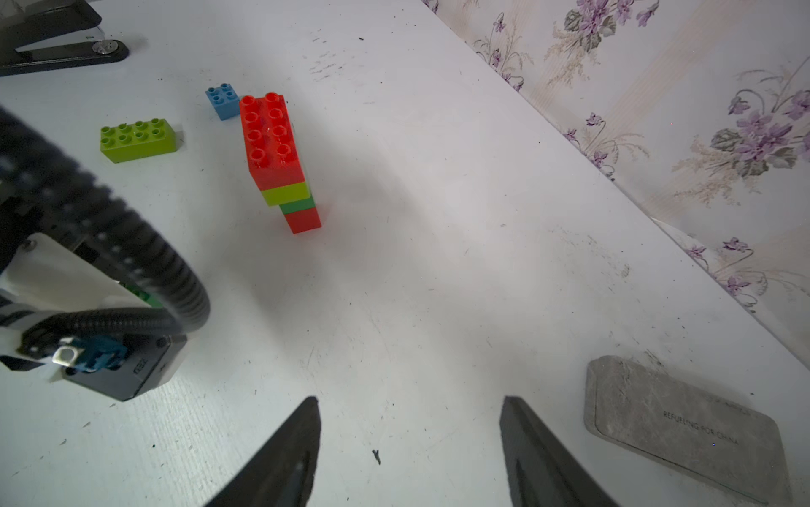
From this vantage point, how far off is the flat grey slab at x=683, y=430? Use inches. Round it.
10 in
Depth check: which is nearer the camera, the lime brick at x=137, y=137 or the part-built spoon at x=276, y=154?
The part-built spoon
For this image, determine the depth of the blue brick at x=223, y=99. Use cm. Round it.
36 cm
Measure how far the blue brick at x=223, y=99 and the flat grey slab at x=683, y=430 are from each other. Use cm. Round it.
59 cm
